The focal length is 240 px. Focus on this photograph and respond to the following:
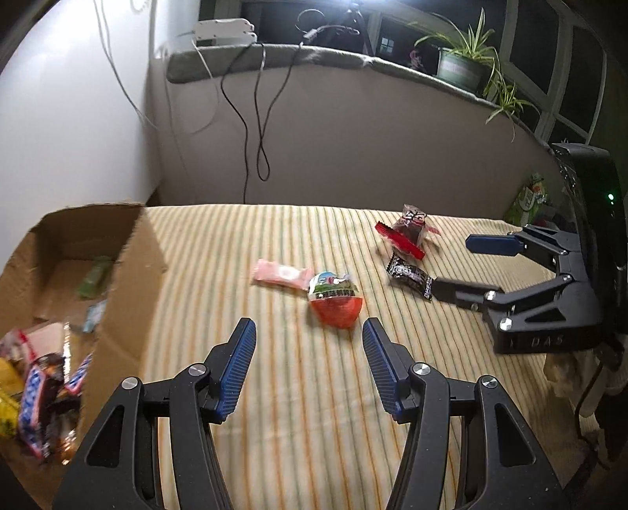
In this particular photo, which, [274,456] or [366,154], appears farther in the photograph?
[366,154]

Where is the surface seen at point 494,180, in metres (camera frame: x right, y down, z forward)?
(0.613, -0.265, 0.596)

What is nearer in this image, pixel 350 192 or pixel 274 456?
pixel 274 456

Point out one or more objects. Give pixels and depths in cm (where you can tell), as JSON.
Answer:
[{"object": "striped cloth", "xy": [298, 424], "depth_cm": 12.3}, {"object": "red egg-shaped snack", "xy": [334, 299], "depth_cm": 16.9}, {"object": "black sachet", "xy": [410, 275], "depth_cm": 20.2}, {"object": "pink sachet", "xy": [280, 274], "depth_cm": 19.3}, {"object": "cardboard box", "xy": [130, 283], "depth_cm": 11.9}, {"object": "red-trimmed clear packet", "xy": [410, 230]}]

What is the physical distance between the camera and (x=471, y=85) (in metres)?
0.407

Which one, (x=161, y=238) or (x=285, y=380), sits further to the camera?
(x=161, y=238)

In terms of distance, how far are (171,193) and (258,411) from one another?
0.606 m

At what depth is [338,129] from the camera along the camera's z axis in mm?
482

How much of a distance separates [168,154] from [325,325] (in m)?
0.556

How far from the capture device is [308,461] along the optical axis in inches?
4.17

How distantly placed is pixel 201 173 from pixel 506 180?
948mm

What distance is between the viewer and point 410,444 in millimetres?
46

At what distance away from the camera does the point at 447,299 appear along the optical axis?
0.477ft

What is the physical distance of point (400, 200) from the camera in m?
0.637

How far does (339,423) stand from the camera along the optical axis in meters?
0.125

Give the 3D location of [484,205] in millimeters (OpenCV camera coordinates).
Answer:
(620, -194, 674)

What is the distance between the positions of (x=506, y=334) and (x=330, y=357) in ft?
0.371

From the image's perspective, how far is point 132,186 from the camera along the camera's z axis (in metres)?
0.385
